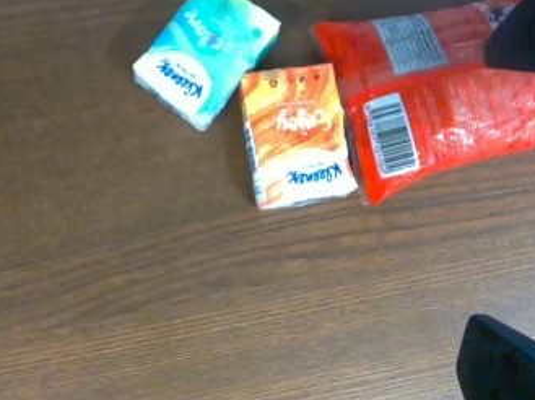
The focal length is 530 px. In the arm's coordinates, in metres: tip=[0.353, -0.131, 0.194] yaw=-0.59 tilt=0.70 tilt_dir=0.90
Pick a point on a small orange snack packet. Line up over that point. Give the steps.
Small orange snack packet: pixel (291, 101)
Where the gripper would land: (177, 312)
Gap right in the picture ≈ 0.061 m
Gap up in the picture ≈ 0.114 m
Picture right, in the arm's axes = (cos(yaw), sin(yaw)) = (cos(-0.59), sin(-0.59)) = (0.831, -0.556)
Picture up, in the arm's axes = (-sin(yaw), cos(yaw)) = (0.556, 0.831)
Move = gap right × picture right + gap up × picture up = 0.061 × (0.831, -0.556) + 0.114 × (0.556, 0.831) = (0.114, 0.061) m
Target = tip + move = (0.353, -0.131) + (0.114, 0.061) = (0.467, -0.070) m
Length of the move = √(0.114² + 0.061²) = 0.129 m
Lined up already (within 0.02 m)? 0.129 ≥ 0.02, so no
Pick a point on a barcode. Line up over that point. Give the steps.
Barcode: pixel (386, 111)
Where the gripper would land: (177, 312)
Gap right in the picture ≈ 0.112 m
Gap up in the picture ≈ 0.109 m
Picture right, in the arm's axes = (cos(yaw), sin(yaw)) = (cos(-0.59), sin(-0.59)) = (0.831, -0.556)
Picture up, in the arm's axes = (-sin(yaw), cos(yaw)) = (0.556, 0.831)
Move = gap right × picture right + gap up × picture up = 0.112 × (0.831, -0.556) + 0.109 × (0.556, 0.831) = (0.154, 0.028) m
Target = tip + move = (0.353, -0.131) + (0.154, 0.028) = (0.507, -0.103) m
Length of the move = √(0.154² + 0.028²) = 0.157 m
Lined up already (within 0.02 m)? 0.157 ≥ 0.02, so no
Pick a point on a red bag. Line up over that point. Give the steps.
Red bag: pixel (448, 113)
Where the gripper would land: (177, 312)
Gap right in the picture ≈ 0.147 m
Gap up in the picture ≈ 0.108 m
Picture right, in the arm's axes = (cos(yaw), sin(yaw)) = (cos(-0.59), sin(-0.59)) = (0.831, -0.556)
Picture up, in the arm's axes = (-sin(yaw), cos(yaw)) = (0.556, 0.831)
Move = gap right × picture right + gap up × picture up = 0.147 × (0.831, -0.556) + 0.108 × (0.556, 0.831) = (0.182, 0.008) m
Target = tip + move = (0.353, -0.131) + (0.182, 0.008) = (0.535, -0.123) m
Length of the move = √(0.182² + 0.008²) = 0.182 m
Lined up already (within 0.02 m)? 0.182 ≥ 0.02, so no
